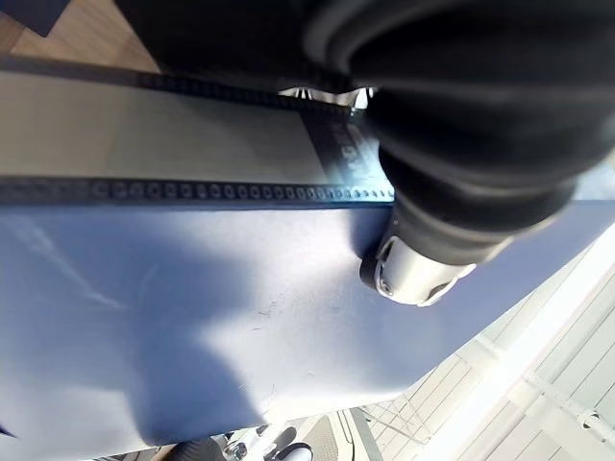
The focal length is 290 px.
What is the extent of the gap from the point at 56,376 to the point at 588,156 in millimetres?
147

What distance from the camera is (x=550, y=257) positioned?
12.7cm

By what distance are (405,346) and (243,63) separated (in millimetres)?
157

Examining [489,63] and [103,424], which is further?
[103,424]

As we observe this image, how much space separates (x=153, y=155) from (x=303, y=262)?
45 millimetres

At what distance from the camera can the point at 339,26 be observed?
0.047 meters

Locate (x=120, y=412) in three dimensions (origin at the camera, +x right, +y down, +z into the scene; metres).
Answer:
(-0.091, 0.080, 0.135)

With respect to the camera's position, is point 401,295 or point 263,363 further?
point 263,363

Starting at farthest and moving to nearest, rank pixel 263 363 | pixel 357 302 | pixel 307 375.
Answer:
pixel 307 375 → pixel 263 363 → pixel 357 302

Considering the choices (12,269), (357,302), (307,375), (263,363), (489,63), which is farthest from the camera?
(307,375)

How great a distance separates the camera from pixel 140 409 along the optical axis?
13.8 cm

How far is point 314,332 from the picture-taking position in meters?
0.122

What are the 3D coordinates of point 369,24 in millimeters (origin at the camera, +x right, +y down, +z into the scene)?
(8, -32, 44)

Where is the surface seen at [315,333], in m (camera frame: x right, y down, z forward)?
(-0.001, 0.040, 0.123)

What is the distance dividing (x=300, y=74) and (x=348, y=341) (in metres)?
0.114

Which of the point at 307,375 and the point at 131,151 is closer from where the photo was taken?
the point at 131,151

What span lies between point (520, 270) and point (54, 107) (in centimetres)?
16.8

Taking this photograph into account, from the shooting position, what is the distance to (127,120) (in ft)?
0.221

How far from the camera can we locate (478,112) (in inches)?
1.64

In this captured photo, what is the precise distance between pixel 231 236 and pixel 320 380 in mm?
142

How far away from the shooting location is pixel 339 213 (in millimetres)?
74

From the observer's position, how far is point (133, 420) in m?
0.147

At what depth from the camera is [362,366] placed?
17.6 cm
